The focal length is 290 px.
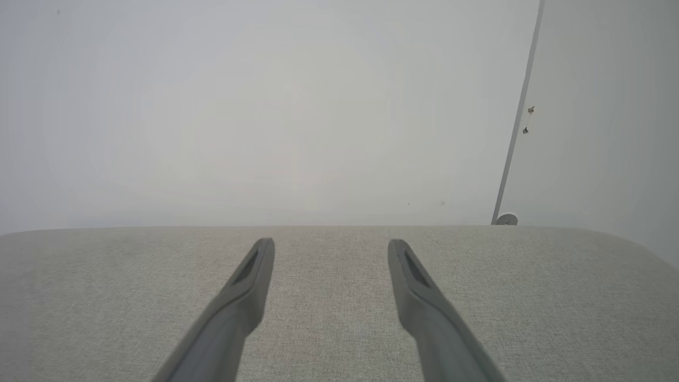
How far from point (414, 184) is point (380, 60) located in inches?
8.75

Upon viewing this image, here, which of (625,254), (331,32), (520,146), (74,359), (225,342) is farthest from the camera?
(520,146)

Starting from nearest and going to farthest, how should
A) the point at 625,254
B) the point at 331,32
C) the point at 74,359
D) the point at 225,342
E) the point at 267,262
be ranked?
the point at 225,342 < the point at 267,262 < the point at 74,359 < the point at 625,254 < the point at 331,32

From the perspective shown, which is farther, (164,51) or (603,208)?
(603,208)

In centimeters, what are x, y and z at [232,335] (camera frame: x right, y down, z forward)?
(-2.8, 3.8, 7.3)

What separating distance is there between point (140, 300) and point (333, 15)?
1.492 ft

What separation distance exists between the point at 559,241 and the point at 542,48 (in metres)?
0.336

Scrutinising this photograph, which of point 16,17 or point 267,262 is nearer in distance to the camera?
point 267,262

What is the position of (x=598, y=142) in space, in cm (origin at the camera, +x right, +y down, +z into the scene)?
(48.8, -9.3, 55.6)

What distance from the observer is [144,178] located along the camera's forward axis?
0.583 metres

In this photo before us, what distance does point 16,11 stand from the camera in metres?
0.460

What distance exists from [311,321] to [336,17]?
42.4 centimetres

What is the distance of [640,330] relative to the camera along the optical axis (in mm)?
242

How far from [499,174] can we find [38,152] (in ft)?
3.059

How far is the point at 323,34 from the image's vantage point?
455 millimetres

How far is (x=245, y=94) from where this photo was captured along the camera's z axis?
1.639 ft

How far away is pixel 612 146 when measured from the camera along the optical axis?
21.93 inches

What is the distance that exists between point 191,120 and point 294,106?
0.645 feet

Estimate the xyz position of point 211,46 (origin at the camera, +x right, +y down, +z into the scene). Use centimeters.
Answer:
(-21.2, -23.9, 47.0)

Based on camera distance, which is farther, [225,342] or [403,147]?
[403,147]

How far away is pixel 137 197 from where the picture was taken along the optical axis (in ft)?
1.977

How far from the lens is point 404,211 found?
1.873ft

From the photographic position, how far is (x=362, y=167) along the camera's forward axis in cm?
54.0
